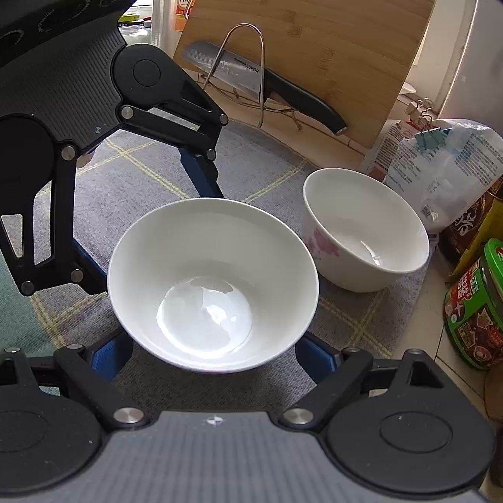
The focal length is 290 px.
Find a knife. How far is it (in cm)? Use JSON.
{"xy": [242, 74], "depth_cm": 32.7}
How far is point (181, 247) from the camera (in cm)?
16.4
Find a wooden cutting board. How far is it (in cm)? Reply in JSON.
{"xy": [350, 51], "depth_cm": 23.9}
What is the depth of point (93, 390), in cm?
6.5
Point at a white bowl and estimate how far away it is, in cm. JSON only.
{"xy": [212, 283], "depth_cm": 16.9}
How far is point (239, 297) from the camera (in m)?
0.17
